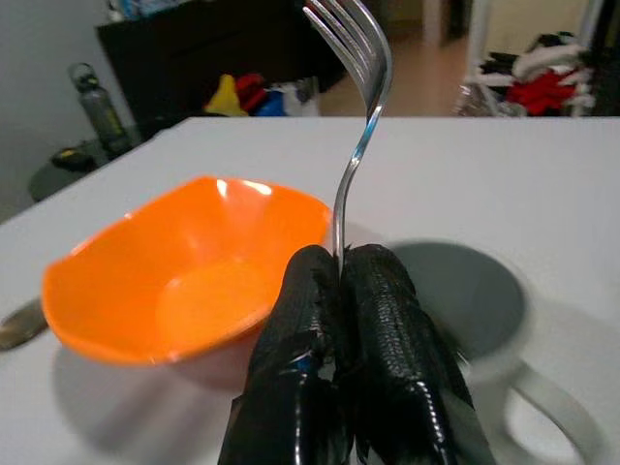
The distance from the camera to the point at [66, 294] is 254 millimeters.
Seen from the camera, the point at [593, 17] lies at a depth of 1334 millimeters.
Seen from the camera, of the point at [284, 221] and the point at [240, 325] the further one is the point at [284, 221].
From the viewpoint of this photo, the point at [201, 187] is 342 millimeters away.
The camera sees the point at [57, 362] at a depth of 283 millimeters.
